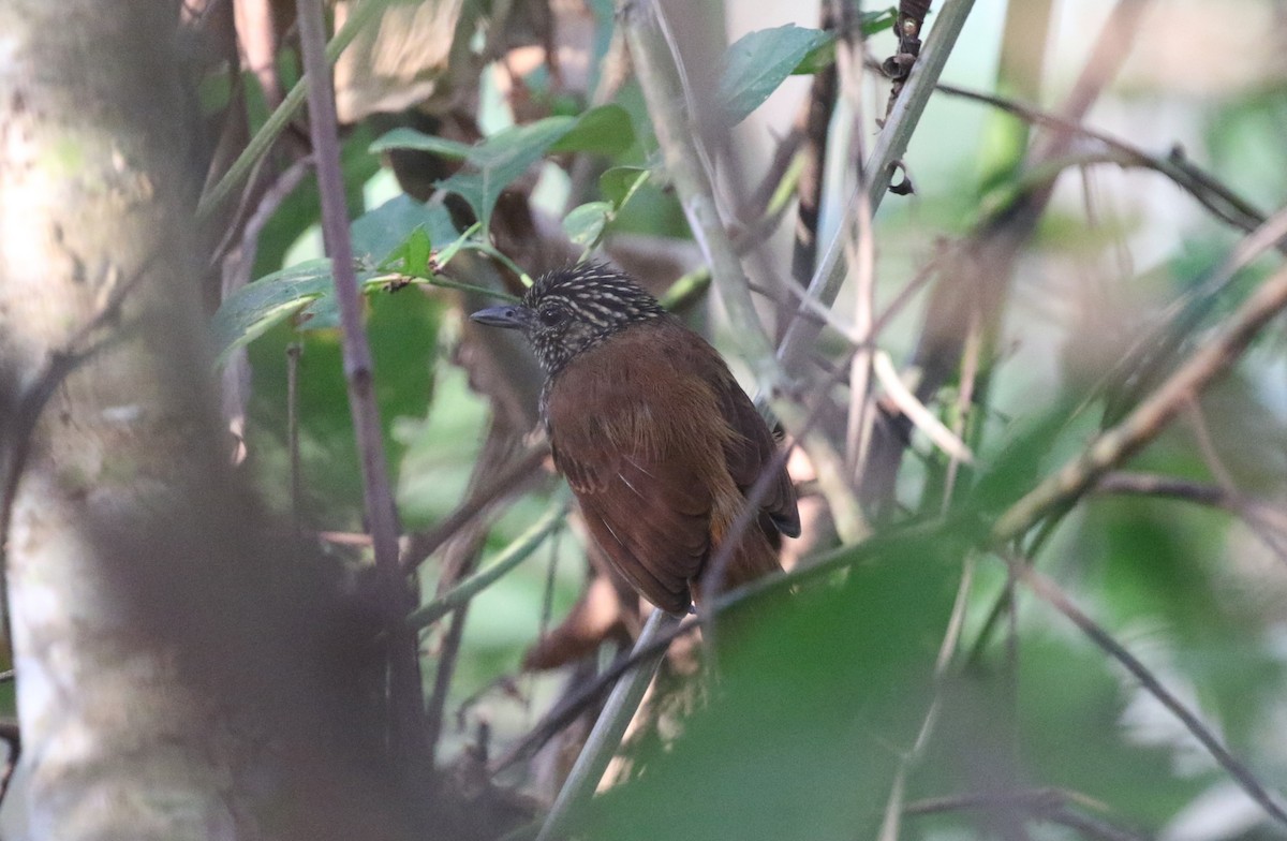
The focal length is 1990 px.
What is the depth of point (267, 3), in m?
0.642
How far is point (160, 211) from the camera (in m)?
0.383
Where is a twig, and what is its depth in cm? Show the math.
Location: (693, 624)
Opposite edges: (488, 768), (935, 520)
Size in the image = √((935 - 488)² + (768 - 520)²) = 511 px
True size ≈ 9.6 cm
Depth = focal length × true size / size in the image = 1990 × 9.6 / 511 = 37.4 cm
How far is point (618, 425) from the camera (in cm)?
62.9
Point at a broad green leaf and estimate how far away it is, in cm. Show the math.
Location: (517, 152)
Opposite edges: (373, 149), (631, 129)
Size in the image = √((631 - 373)² + (149 - 129)²) = 259 px
True size ≈ 7.5 cm
Depth = focal length × true size / size in the image = 1990 × 7.5 / 259 = 57.6 cm
